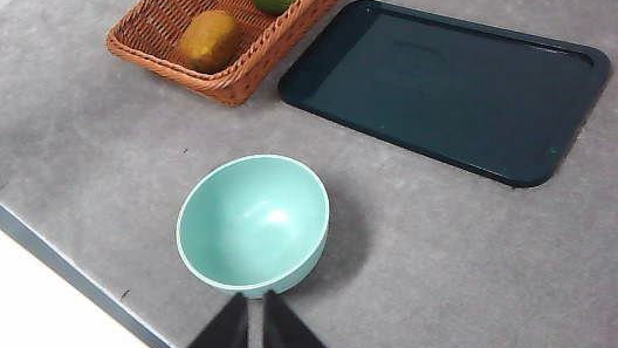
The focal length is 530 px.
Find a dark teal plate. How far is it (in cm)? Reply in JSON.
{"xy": [489, 101], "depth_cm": 46.4}
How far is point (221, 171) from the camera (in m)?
0.438
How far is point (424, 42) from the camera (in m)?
0.528
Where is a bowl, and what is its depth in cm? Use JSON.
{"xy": [252, 224], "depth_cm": 44.8}
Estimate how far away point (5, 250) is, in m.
0.514
